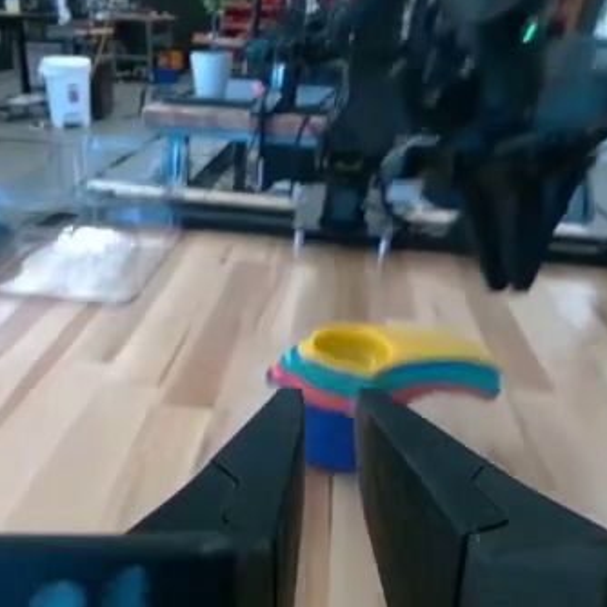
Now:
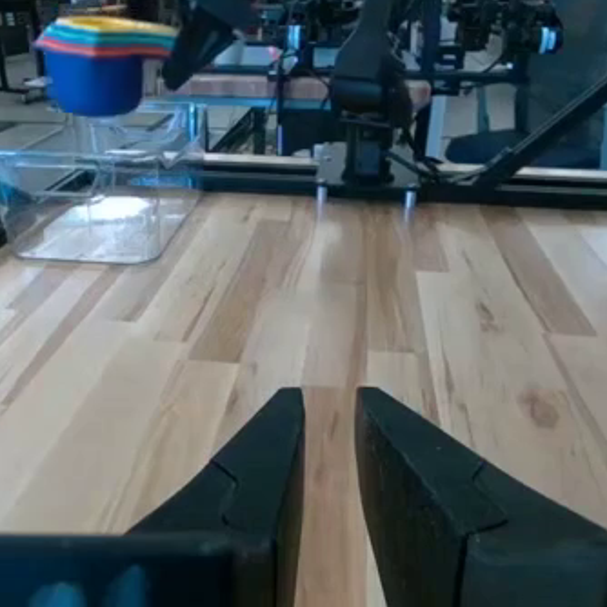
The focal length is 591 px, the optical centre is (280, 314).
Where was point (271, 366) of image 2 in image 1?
[243, 413]
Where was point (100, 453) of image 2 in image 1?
[71, 499]
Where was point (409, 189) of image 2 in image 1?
[383, 236]
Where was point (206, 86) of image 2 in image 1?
[189, 118]
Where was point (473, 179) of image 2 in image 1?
[444, 230]
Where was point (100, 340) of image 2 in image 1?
[76, 381]
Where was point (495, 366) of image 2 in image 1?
[458, 419]
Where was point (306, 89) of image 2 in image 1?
[287, 126]
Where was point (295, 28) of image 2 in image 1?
[280, 66]
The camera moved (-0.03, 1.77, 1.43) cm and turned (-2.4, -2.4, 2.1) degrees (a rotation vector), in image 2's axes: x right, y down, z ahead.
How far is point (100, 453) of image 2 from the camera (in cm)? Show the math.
Match in image 1: (71, 499)
Lens distortion: small
With the camera's turn undone = (71, 499) rotated by (2.4, 2.4, -2.1) degrees = (107, 477)
Shift in y = 477 - 453 = 24 px
Pixels from centre = 477 - 314 = 163 px
Depth = (focal length * move down - pixels from centre * move ahead) / shift = (591 * 1.77 - 163 * 1.43) / 24 = (1046.07 - 233.09) / 24 = 812.98 / 24 = 33.9 cm
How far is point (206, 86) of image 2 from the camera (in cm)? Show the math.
Match in image 1: (189, 118)
Lens distortion: small
With the camera's turn undone = (189, 118) rotated by (2.4, 2.4, -2.1) degrees = (205, 94)
Shift in y = 94 - 86 = 8 px, too small to triangulate
Estimated depth: about 177.8 cm
